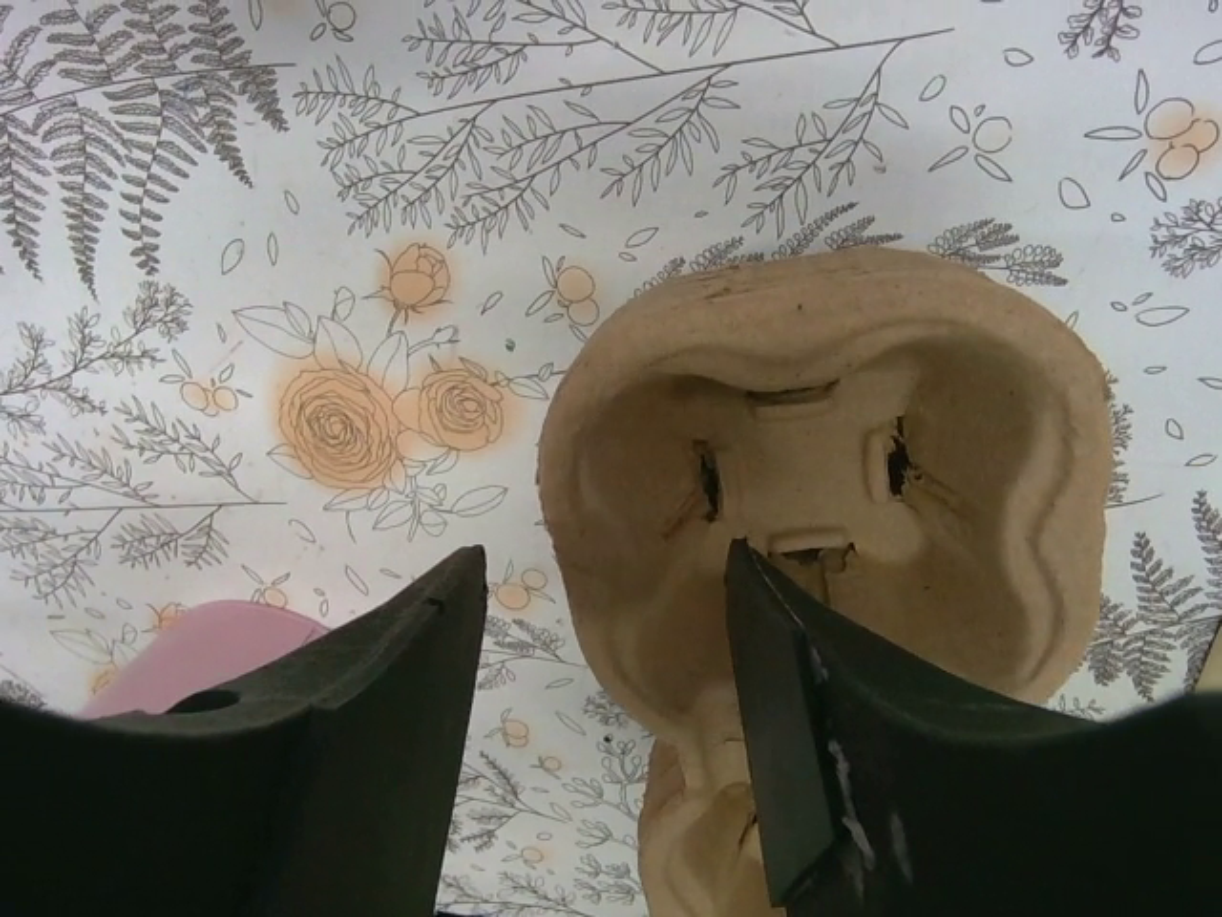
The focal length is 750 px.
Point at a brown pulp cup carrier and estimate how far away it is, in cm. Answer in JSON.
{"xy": [875, 415], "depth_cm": 17.3}
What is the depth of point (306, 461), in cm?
24.0
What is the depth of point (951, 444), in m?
0.155
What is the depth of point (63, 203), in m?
0.214
